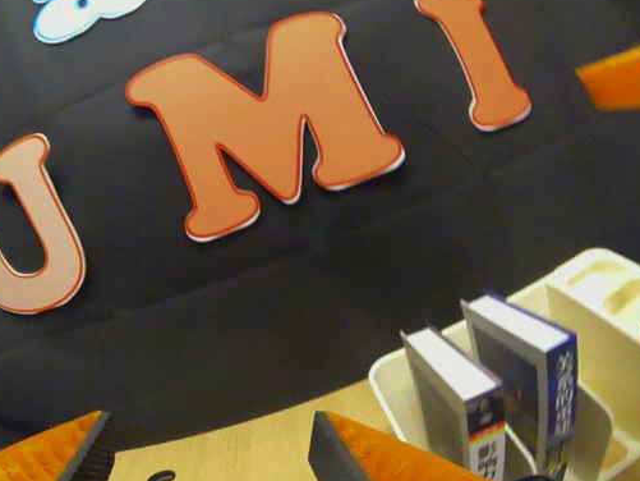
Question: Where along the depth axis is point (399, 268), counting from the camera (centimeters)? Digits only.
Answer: 71.6

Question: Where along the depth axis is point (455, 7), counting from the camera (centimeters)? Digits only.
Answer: 63.8

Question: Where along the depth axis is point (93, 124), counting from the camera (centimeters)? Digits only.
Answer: 55.7

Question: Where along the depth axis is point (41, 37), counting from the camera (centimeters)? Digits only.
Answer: 51.3

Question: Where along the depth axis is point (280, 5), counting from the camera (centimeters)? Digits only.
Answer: 59.2

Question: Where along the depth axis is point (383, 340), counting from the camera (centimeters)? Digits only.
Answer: 74.4

